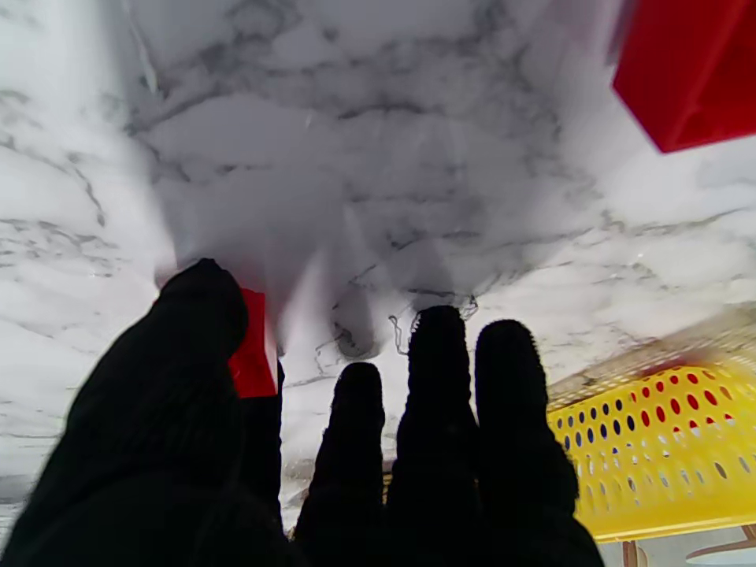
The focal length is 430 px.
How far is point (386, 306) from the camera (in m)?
0.14
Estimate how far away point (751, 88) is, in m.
0.06
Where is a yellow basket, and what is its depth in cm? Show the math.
Position in the image: (703, 453)
Edges: (688, 366), (710, 528)
Apparent size = sqrt((710 - 688)^2 + (528 - 366)^2) = 163 px
Physical size: about 7.1 cm
Depth = focal length * physical size / apparent size = 430 * 7.1 / 163 = 18.7 cm
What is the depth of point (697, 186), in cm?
10.7
